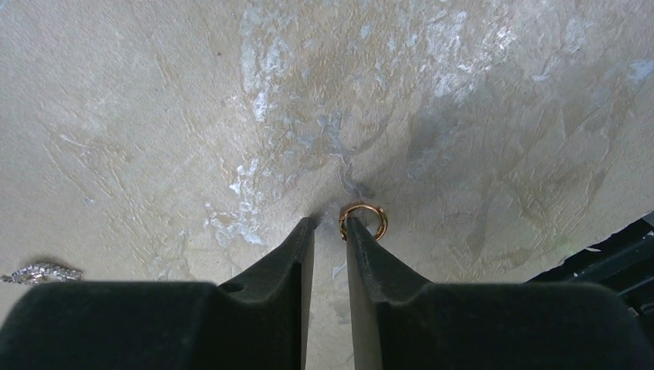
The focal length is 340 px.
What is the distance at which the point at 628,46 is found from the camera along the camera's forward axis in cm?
11.2

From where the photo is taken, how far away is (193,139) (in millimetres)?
136

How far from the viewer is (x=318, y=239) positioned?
0.157m

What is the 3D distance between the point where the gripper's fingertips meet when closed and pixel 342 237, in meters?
0.011

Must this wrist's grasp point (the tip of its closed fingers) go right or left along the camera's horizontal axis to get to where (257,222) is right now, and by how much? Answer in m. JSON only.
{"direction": "left", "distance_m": 0.033}

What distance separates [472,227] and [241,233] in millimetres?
106

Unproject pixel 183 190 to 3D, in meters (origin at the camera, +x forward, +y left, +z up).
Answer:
(0.148, 0.067, 0.000)

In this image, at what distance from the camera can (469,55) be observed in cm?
11.6

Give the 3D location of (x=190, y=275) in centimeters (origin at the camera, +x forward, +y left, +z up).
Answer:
(17.2, 7.4, -4.4)

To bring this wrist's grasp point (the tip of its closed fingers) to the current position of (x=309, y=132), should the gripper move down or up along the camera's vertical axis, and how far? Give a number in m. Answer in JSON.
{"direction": "up", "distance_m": 0.038}

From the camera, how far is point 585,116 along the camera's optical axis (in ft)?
0.407

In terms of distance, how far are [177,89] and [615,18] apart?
154 mm

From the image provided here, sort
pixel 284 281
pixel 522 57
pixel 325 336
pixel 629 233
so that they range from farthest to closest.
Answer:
1. pixel 325 336
2. pixel 629 233
3. pixel 522 57
4. pixel 284 281

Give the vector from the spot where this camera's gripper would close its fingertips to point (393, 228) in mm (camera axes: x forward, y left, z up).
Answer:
(3, -29, -2)

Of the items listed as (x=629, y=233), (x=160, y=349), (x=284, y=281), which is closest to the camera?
(x=160, y=349)

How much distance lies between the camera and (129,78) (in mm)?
126

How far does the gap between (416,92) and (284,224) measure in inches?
3.16

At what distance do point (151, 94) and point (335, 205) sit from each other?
0.086m

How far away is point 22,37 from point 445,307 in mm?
166

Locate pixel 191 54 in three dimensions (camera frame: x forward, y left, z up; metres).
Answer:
(0.121, 0.051, 0.049)

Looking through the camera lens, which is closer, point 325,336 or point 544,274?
point 544,274

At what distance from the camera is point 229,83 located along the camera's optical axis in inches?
4.92

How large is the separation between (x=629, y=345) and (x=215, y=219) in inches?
5.84

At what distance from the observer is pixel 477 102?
12.4 centimetres

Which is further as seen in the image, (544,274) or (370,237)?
(544,274)

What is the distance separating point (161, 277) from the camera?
0.571 feet

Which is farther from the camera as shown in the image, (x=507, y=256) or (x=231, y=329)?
(x=507, y=256)
